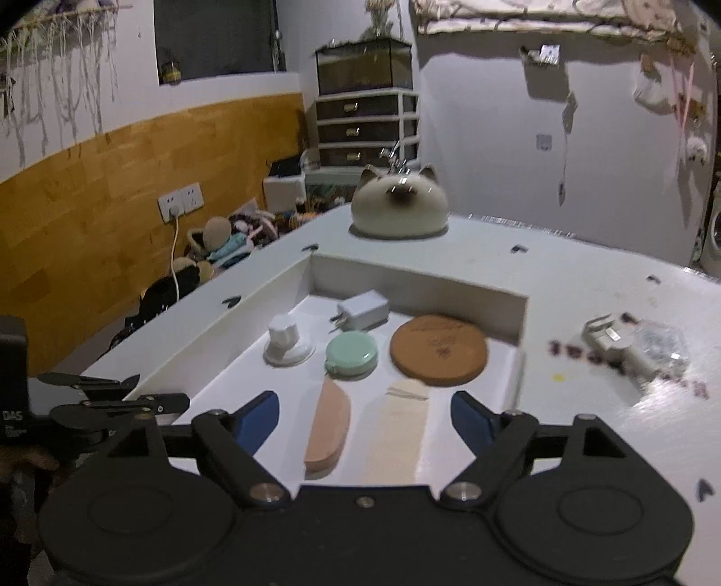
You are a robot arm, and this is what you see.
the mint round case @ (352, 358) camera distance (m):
0.306
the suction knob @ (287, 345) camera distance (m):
0.323
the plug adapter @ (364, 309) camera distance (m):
0.355
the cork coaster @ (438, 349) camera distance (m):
0.315
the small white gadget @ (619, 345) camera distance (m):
0.279
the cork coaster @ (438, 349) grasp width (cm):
9.8
